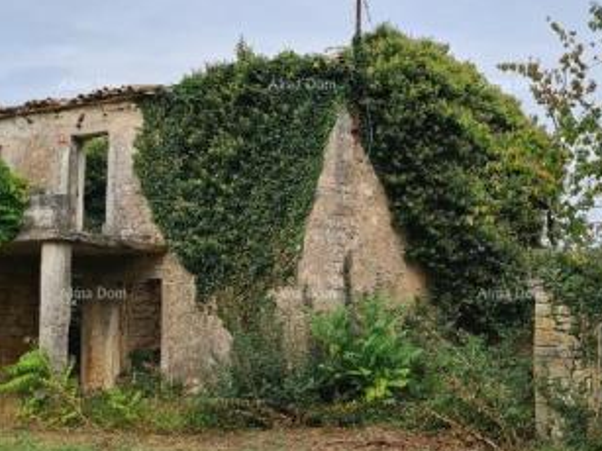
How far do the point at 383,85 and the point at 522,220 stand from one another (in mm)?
3732

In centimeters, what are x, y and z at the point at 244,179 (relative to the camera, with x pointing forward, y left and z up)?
(1550, 93, 77)

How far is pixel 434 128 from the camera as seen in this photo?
16.0 m

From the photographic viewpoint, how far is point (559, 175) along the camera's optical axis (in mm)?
10069

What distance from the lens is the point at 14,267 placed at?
17116 mm

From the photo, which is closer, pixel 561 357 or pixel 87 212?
pixel 561 357

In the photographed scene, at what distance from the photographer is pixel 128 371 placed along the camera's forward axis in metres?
16.8

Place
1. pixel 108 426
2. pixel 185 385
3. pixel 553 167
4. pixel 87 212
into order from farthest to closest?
pixel 87 212 → pixel 185 385 → pixel 108 426 → pixel 553 167

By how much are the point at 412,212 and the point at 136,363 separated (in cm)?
568

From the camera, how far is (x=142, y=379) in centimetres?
1575

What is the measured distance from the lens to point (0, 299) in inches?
666

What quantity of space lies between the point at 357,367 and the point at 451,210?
180 inches

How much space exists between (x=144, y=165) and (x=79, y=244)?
191 cm

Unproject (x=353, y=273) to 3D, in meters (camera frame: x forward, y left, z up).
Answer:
(15.63, -0.92, -0.82)

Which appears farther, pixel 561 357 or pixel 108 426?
pixel 108 426

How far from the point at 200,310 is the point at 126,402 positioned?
2.53 metres

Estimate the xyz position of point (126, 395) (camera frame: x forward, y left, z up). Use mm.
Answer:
(13887, 2563, -2524)

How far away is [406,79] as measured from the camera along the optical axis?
15.8 meters

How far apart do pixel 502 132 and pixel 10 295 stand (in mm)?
9542

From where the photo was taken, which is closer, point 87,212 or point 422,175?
point 422,175

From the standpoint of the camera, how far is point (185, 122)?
1601 cm

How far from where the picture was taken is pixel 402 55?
52.3 feet

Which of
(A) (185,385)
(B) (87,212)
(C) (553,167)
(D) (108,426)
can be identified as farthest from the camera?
(B) (87,212)
